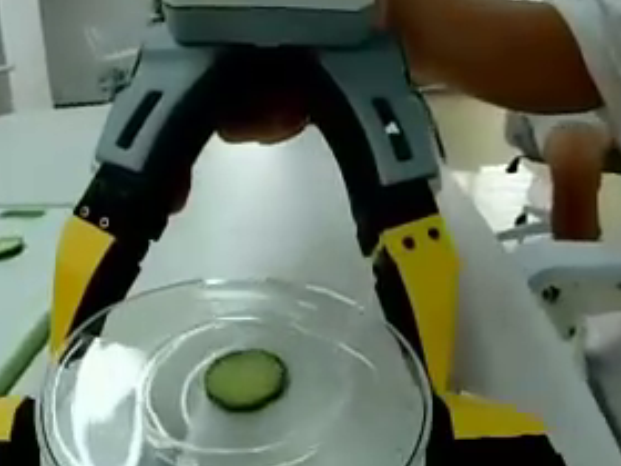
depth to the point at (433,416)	4 in
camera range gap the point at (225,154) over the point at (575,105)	7 in
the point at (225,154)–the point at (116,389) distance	14 in
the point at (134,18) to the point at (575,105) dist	194 in
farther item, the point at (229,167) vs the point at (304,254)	the point at (229,167)
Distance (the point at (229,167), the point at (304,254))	7 in
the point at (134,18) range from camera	168 in
